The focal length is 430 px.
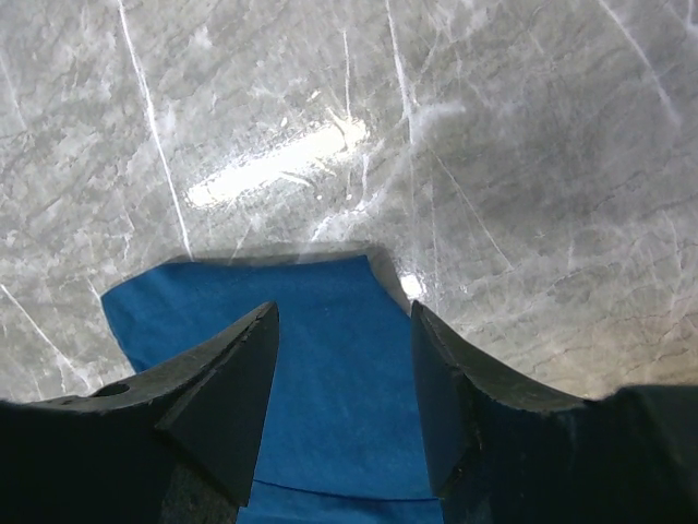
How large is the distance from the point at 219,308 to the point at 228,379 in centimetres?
12.8

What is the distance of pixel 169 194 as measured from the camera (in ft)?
0.678

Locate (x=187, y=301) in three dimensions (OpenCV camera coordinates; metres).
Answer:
(-0.088, 0.022, 0.219)

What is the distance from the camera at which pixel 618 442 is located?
0.035 meters

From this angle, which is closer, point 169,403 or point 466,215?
point 169,403

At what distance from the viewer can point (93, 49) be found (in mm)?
188

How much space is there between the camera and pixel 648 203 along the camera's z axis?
15.6 centimetres

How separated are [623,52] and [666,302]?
3.79 inches

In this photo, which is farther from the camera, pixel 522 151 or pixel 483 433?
pixel 522 151

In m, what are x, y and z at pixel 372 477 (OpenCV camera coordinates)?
(0.008, 0.123, 0.242)

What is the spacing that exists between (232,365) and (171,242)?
0.141m

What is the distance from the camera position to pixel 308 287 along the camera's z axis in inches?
7.80

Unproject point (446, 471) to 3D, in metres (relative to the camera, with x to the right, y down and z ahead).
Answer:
(0.018, 0.043, 0.086)

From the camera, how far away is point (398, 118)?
16.7 cm

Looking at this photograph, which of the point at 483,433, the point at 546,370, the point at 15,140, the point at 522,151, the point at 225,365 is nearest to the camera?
the point at 483,433

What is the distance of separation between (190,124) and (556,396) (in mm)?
181

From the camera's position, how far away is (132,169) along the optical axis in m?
0.207

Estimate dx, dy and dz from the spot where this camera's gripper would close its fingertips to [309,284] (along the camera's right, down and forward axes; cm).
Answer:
(-1.7, -0.7, 4.8)

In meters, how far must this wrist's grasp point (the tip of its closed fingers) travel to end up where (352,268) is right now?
0.043

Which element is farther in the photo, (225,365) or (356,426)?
(356,426)

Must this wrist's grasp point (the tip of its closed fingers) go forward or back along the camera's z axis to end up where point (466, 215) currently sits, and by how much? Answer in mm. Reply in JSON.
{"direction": "forward", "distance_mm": 25}

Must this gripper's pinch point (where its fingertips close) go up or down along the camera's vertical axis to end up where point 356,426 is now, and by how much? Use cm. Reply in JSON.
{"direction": "down", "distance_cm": 7.1}

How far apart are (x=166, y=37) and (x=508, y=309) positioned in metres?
0.185

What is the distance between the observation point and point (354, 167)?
0.585 feet

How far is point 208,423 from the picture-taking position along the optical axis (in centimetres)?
8.3

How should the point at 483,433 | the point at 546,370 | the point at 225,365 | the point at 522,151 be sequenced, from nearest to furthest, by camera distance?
the point at 483,433 < the point at 225,365 < the point at 522,151 < the point at 546,370

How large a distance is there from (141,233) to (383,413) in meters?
0.155
